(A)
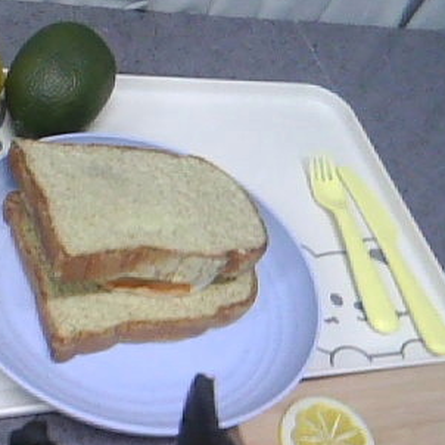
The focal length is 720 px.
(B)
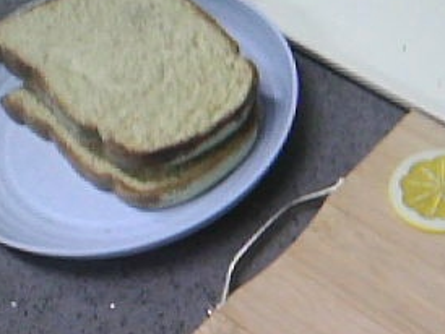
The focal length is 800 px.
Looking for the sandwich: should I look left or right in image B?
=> left
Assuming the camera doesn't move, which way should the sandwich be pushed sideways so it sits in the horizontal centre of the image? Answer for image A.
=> right
